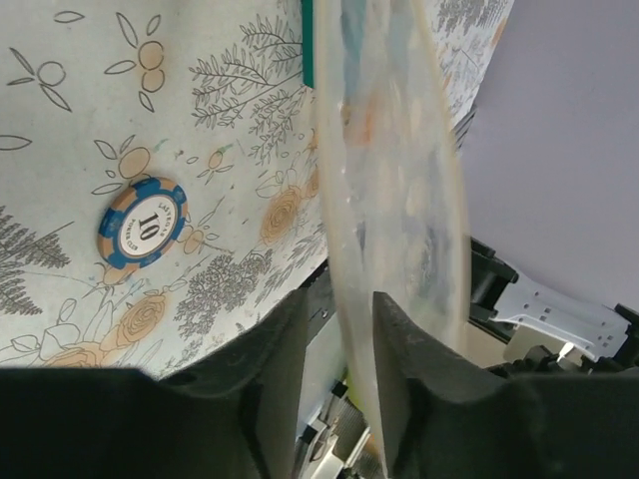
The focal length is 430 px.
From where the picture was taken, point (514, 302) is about 46.7cm away.
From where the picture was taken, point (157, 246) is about 18.2cm away.
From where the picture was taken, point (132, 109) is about 14.2cm away.
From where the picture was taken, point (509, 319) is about 47.2cm away.
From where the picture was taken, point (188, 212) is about 19.3cm away.
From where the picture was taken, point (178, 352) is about 25.0cm away.
